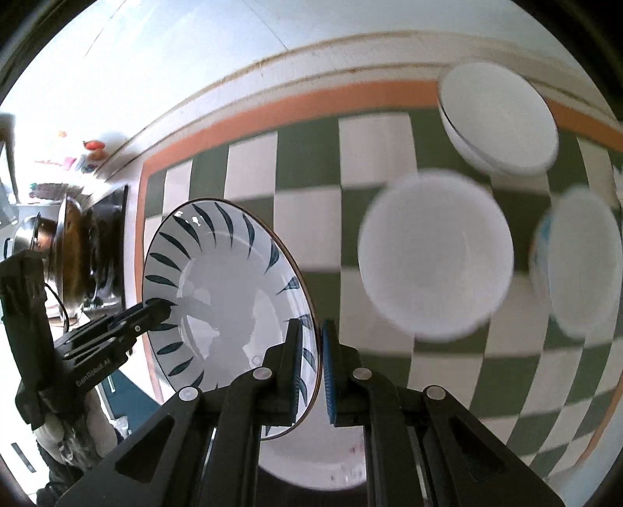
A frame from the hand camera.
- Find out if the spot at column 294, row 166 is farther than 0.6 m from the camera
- no
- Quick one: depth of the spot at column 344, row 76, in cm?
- 21.9 cm
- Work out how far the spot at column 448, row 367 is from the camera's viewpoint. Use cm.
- 19.3 cm
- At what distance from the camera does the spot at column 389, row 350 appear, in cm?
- 21.6 cm
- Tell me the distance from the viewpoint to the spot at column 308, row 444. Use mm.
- 251 mm
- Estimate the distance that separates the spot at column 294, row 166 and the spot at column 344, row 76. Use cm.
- 13.2 cm
